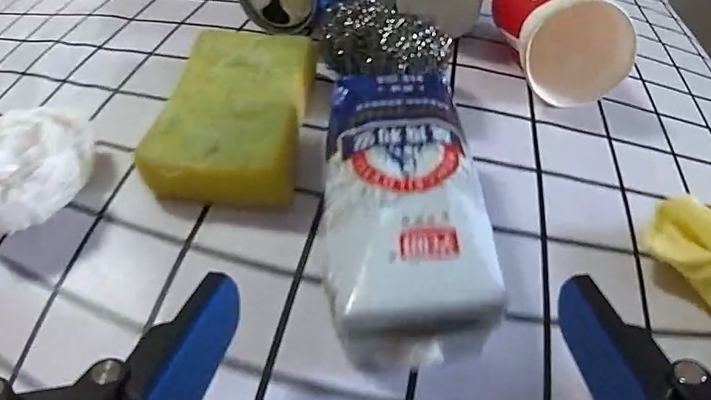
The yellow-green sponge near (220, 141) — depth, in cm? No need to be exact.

~17 centimetres.

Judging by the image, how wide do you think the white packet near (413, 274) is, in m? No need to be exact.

~0.05 metres.

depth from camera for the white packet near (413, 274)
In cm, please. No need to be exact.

~11 centimetres.

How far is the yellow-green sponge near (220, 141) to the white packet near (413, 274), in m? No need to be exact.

~0.10 metres.

